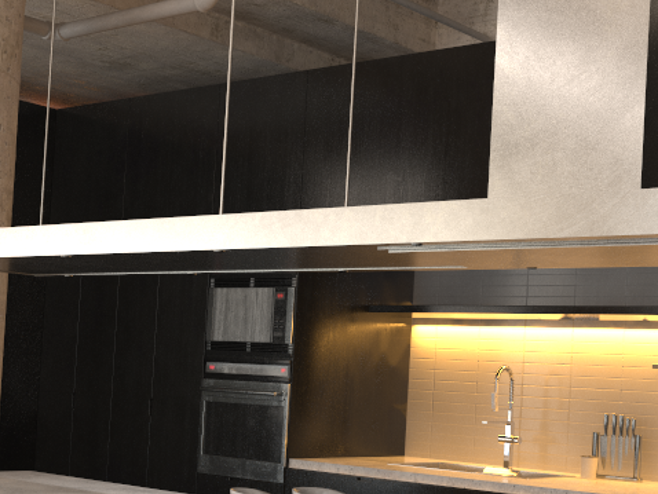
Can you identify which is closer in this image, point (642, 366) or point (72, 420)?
point (642, 366)

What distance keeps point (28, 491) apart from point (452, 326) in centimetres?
340

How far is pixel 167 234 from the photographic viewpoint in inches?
131

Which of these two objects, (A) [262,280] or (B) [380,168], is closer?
(B) [380,168]

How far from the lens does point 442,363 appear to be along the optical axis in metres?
7.04

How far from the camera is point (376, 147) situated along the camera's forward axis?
6.23 metres

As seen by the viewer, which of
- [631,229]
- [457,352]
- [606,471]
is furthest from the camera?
[457,352]

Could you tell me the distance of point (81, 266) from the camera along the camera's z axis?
401 cm

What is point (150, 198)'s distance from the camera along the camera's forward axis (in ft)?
24.2

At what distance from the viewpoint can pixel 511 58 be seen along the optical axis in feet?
8.94

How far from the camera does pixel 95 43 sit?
6961 mm

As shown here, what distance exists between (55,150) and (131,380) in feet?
5.55

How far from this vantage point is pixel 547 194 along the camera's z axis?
2533 mm

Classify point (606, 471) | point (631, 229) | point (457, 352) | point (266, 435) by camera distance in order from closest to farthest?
point (631, 229)
point (606, 471)
point (266, 435)
point (457, 352)

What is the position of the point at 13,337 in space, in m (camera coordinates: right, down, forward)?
(-1.97, 0.58, 7.77)

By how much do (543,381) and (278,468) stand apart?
4.95 ft

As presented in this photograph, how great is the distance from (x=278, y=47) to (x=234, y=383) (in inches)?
76.1

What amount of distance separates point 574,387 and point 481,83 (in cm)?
174

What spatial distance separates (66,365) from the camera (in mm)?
7728

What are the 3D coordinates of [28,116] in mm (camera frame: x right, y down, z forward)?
(-1882, -811, 7927)

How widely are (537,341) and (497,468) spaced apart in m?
0.73

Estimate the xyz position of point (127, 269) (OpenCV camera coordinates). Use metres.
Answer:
(-0.65, 0.07, 4.01)

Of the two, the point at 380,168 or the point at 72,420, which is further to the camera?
the point at 72,420
